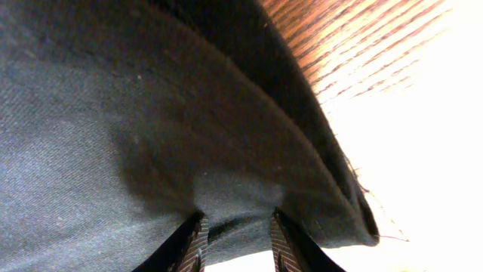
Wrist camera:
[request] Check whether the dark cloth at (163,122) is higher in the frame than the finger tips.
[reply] Yes.
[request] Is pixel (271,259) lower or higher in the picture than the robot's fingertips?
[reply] Pixel (271,259) is lower in the picture.
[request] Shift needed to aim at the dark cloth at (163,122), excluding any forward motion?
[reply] Move 2.2 cm left and 4.5 cm up.
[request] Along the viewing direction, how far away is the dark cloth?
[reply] That's 7.2 cm.
